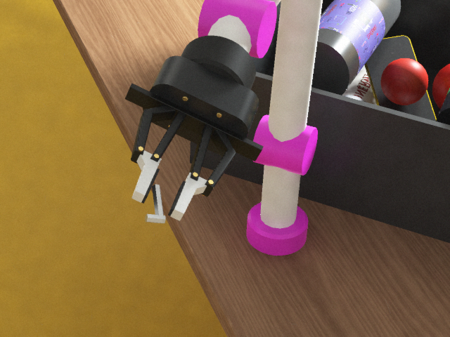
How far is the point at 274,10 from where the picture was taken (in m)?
1.110

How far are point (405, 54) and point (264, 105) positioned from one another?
0.917 ft

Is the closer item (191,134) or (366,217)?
(191,134)

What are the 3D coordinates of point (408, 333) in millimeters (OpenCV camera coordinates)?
(214, 192, 1279)

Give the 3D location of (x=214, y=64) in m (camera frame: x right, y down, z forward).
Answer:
(-0.010, -0.096, 1.009)

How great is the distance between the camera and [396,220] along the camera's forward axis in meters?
1.423

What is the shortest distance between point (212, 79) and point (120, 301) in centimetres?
131.6

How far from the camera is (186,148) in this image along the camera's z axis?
5.067ft

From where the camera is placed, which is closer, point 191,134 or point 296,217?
point 191,134

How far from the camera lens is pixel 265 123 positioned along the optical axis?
4.253 feet

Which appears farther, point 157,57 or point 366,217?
point 157,57

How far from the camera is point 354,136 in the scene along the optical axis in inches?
54.20

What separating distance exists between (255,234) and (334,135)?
6.35 inches

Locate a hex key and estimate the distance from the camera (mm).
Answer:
(158, 207), 921 mm

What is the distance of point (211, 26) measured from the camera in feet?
3.576

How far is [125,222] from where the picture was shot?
8.052ft

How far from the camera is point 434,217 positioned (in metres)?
1.395

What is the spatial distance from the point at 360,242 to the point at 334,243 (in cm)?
3.4
